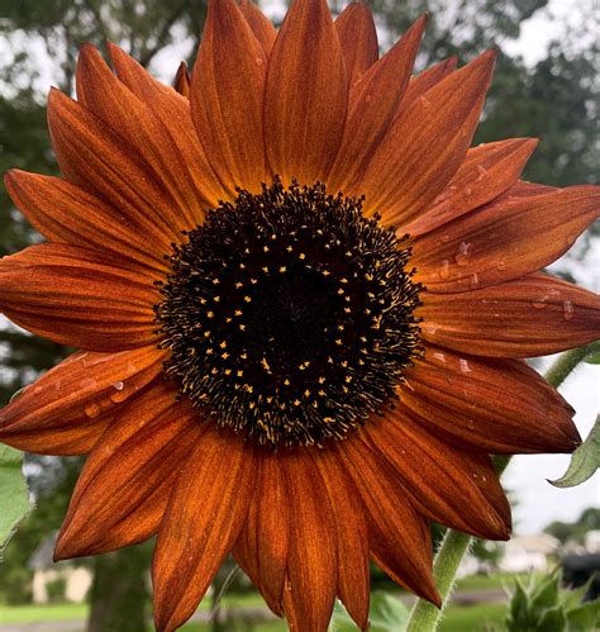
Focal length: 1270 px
The dark flower center sits 0.311 m from the camera.
The distance from the camera to the orange petal at pixel (138, 132) is 0.289 m.
The distance between the lens and pixel (281, 207) is 0.316 m.
The red petal at pixel (487, 404) appears at a camera distance of 0.298 m.
